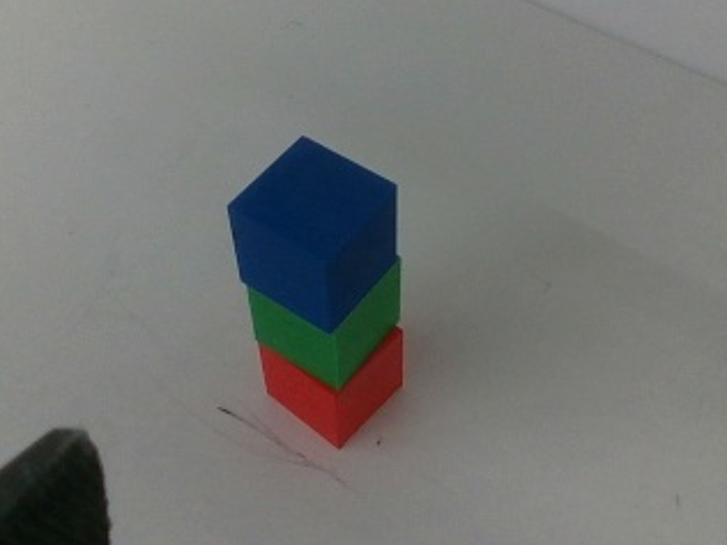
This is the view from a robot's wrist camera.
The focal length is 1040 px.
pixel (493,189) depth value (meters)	0.620
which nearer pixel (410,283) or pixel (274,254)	pixel (274,254)
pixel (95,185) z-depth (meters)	0.619
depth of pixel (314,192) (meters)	0.424
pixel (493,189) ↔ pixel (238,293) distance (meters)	0.166
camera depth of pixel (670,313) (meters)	0.564
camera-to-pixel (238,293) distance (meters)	0.571
